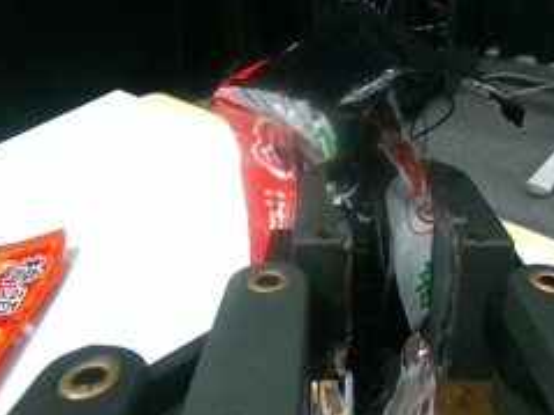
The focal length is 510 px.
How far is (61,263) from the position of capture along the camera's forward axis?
1.481 ft

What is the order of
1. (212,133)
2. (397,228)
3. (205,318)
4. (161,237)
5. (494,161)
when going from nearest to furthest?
1. (397,228)
2. (205,318)
3. (161,237)
4. (212,133)
5. (494,161)

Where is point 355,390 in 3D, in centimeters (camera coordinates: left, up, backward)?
(-1.4, -3.2, -8.8)

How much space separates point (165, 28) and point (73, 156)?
41.48 inches

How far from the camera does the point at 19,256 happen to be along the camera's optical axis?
477 millimetres

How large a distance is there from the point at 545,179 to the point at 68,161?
1.273 metres

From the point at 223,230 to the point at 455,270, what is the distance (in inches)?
16.01

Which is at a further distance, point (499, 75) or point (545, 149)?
point (499, 75)

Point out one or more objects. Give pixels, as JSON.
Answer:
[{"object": "black-and-red packet", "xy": [304, 147]}]

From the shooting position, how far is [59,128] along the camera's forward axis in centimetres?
69.0

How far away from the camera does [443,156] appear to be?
1610 mm

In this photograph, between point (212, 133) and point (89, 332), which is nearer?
point (89, 332)

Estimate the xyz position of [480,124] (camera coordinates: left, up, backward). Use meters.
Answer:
(-0.729, 0.298, -1.719)

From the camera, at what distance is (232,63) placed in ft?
5.628

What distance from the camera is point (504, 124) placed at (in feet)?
5.562

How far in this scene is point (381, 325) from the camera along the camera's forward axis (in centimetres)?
8.7

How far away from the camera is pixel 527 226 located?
1.303 meters

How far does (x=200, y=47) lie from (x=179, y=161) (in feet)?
3.892
